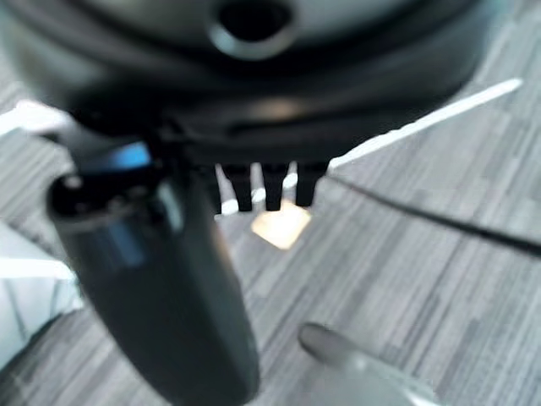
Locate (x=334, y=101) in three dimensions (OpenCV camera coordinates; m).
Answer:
(0.012, -0.021, 0.048)

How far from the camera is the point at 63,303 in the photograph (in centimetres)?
61.5

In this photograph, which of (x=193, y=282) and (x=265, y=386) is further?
(x=265, y=386)

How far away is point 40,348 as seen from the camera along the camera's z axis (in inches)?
25.66

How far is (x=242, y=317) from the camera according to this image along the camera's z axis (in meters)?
0.101

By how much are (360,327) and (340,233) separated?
22.1 centimetres

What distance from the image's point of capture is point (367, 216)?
656 mm

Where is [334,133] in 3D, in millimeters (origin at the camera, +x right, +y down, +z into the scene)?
(14, -17, 56)

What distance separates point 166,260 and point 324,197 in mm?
653

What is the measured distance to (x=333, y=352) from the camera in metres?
0.551

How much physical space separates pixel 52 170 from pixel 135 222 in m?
1.148

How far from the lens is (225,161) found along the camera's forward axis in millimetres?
68

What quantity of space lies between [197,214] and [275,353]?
1.937ft

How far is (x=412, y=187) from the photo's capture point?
26.22 inches

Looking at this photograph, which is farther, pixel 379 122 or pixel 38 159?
pixel 38 159

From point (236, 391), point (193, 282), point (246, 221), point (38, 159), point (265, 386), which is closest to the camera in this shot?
point (193, 282)

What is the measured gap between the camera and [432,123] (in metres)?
0.725

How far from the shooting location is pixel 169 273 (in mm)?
71

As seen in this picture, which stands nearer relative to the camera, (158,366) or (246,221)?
(158,366)

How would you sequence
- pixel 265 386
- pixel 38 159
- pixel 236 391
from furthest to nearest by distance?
pixel 38 159
pixel 265 386
pixel 236 391

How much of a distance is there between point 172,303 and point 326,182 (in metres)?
0.673

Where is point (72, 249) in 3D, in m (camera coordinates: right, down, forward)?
(-0.047, 0.009, 0.061)

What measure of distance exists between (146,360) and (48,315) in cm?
71.3
